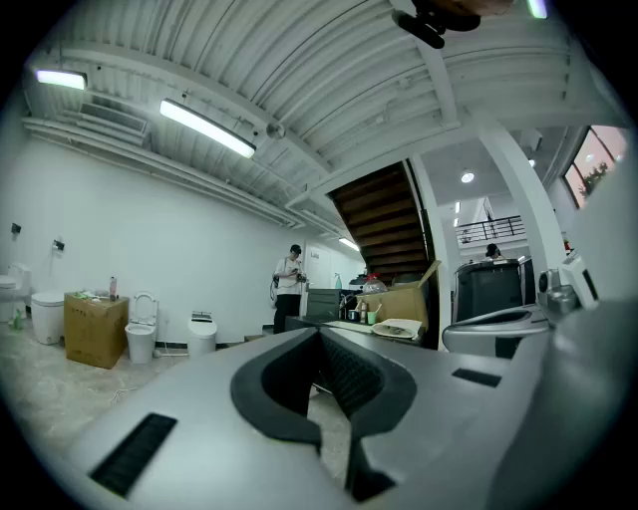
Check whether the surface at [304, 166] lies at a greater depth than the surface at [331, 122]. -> Yes
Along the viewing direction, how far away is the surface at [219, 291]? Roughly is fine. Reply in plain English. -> I'd say 217 centimeters.
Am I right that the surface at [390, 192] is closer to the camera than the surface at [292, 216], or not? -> Yes
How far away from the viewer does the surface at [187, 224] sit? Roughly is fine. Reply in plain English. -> Depth: 190 centimeters.
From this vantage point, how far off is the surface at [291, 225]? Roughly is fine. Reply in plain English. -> Approximately 336 centimeters.
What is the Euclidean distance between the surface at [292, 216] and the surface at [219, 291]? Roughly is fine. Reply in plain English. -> Around 191 centimeters, point to point.
